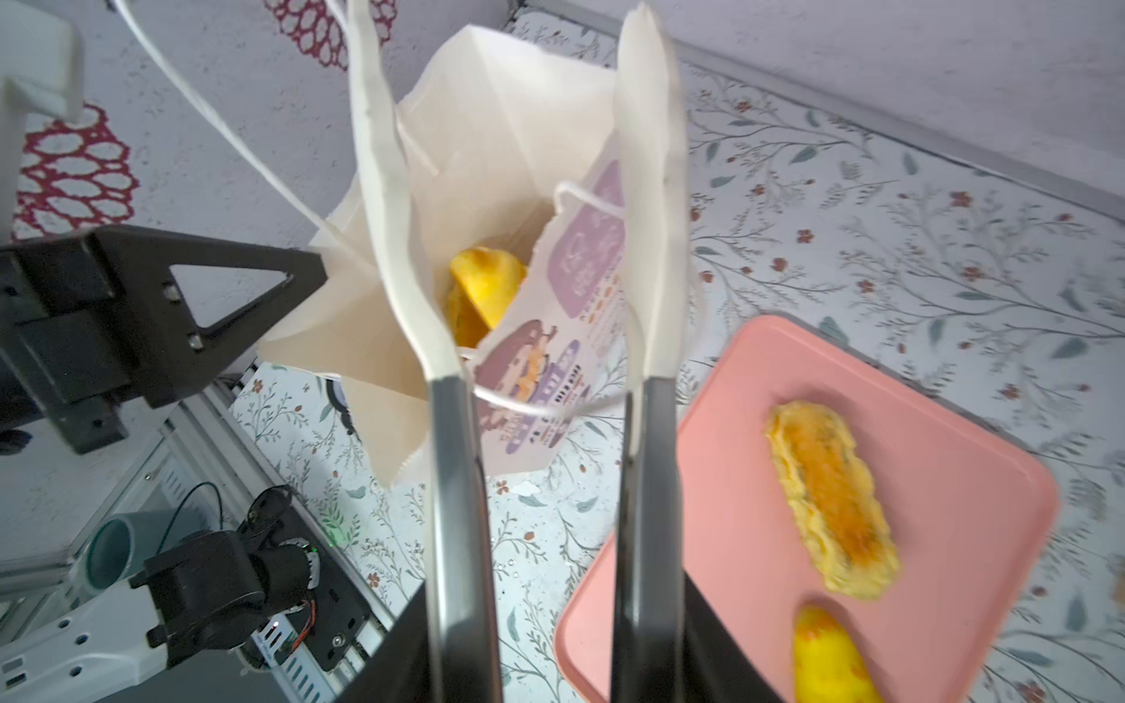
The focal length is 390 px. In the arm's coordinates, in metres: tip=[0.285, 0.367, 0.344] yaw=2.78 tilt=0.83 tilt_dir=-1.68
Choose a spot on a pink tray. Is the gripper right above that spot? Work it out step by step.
Pink tray: at (967, 494)
Spot straight below the gripper: (554, 566)
Gap right in the image ≈ 0.273 m
Gap up in the image ≈ 0.008 m
Image right, in the arm's axes = (cos(yaw), sin(yaw)) = (cos(2.78), sin(2.78)) = (-0.935, 0.354)
Image up, in the arm's axes = (-sin(yaw), cos(yaw)) = (-0.354, -0.935)
Move = gap right · image right + gap up · image up = 0.273 · (-0.935, 0.354) + 0.008 · (-0.354, -0.935) = (-0.258, 0.089) m
Target = tip + move = (0.285, 0.367) + (-0.258, 0.089) = (0.027, 0.456) m
Length of the move = √((-0.258)² + 0.089²) = 0.273 m
Lined up (within 0.02 m)? 0.273 ≥ 0.02, so no
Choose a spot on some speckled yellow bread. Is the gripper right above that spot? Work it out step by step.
Speckled yellow bread: at (826, 479)
Spot straight below the gripper: (554, 566)
Gap right in the image ≈ 0.154 m
Gap up in the image ≈ 0.020 m
Image right, in the arm's axes = (cos(yaw), sin(yaw)) = (cos(2.78), sin(2.78)) = (-0.935, 0.354)
Image up, in the arm's axes = (-sin(yaw), cos(yaw)) = (-0.354, -0.935)
Move = gap right · image right + gap up · image up = 0.154 · (-0.935, 0.354) + 0.020 · (-0.354, -0.935) = (-0.151, 0.036) m
Target = tip + move = (0.285, 0.367) + (-0.151, 0.036) = (0.134, 0.403) m
Length of the move = √((-0.151)² + 0.036²) = 0.155 m
Lined up (within 0.02 m)? 0.155 ≥ 0.02, so no
